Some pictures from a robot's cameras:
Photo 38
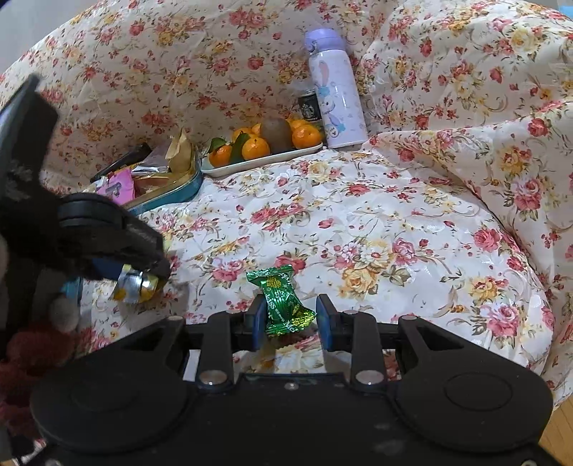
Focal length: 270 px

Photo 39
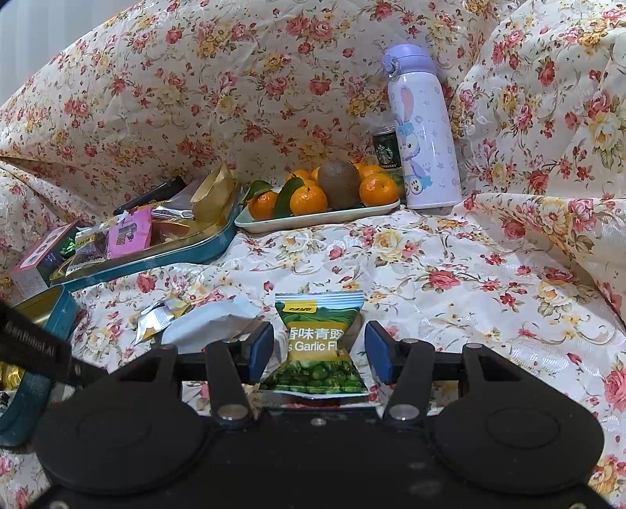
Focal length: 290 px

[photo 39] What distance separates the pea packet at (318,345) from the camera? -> About 126mm.
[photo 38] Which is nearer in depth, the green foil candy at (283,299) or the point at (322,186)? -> Should be the green foil candy at (283,299).
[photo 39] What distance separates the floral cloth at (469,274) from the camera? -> Depth: 196mm.
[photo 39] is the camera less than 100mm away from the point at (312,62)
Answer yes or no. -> No
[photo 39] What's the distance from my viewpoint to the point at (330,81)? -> Maybe 328mm.
